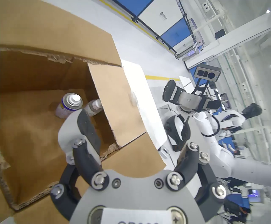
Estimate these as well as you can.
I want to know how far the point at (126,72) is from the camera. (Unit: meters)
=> 0.612 m.
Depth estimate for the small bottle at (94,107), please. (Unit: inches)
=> 11.0 in.
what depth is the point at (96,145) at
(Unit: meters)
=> 0.099 m.
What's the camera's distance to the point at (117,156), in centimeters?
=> 22.2 cm.
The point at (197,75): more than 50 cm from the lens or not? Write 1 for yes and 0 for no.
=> 0
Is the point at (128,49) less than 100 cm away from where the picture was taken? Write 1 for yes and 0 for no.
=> 0
